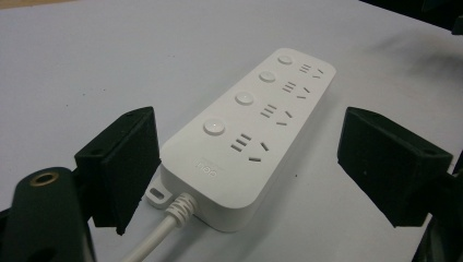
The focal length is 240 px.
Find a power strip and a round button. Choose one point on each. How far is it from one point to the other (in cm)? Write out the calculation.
Power strip: at (222, 155), depth ≈ 15.3 cm
Round button: at (214, 126), depth ≈ 17.0 cm
Offset across the image ≈ 2.0 cm
Depth offset = 17.0 - 15.3 = 1.7 cm
Straight-line distance = √(offset across the image² + depth offset²) = √(2.0² + 1.7²) = 2.6 cm
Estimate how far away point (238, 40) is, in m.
0.342
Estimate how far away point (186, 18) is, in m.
0.381
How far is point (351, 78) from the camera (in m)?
0.302
